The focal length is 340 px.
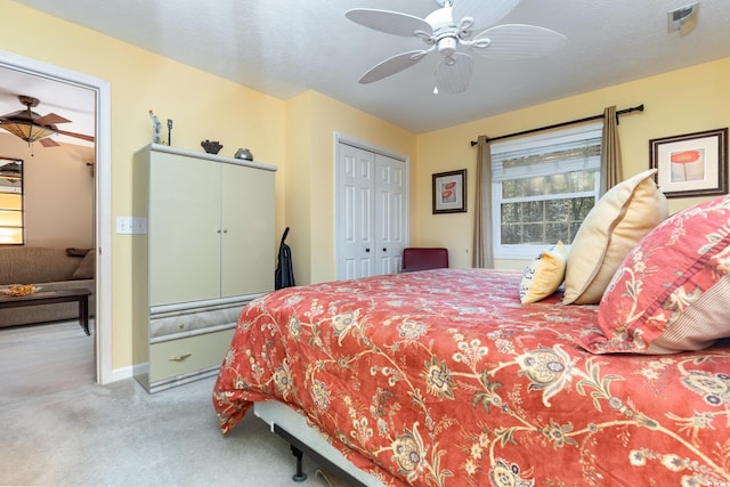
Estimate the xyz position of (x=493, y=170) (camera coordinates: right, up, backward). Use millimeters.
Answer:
(1550, 882, -4078)

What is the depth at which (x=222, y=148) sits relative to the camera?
10.3 feet

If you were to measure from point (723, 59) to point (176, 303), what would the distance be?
15.5 feet

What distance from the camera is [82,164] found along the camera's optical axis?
5340mm

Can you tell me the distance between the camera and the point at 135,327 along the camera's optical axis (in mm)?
2568

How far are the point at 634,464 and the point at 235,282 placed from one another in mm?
2655

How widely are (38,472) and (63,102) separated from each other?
12.0 feet

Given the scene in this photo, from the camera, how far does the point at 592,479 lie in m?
0.63

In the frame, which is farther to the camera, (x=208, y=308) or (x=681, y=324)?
(x=208, y=308)

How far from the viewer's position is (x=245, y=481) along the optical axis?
141 centimetres

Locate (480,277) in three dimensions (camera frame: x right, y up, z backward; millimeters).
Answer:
(748, -221, -2182)

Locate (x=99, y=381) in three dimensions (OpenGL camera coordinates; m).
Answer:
(-1.89, -0.98, -2.41)

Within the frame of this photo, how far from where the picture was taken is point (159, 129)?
2.54m

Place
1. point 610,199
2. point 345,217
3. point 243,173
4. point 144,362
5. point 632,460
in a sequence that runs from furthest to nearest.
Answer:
point 345,217, point 243,173, point 144,362, point 610,199, point 632,460

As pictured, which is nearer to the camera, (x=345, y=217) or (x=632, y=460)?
(x=632, y=460)

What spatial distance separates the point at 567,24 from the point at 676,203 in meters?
1.91

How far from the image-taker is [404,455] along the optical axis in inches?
36.9

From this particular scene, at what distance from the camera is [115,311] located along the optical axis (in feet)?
8.21

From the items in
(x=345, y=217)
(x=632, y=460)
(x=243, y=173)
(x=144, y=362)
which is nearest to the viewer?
(x=632, y=460)

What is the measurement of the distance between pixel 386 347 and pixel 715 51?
369 centimetres

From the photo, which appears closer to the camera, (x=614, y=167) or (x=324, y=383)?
(x=324, y=383)

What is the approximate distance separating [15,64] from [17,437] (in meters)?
2.21

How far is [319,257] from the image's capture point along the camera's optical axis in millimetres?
3402
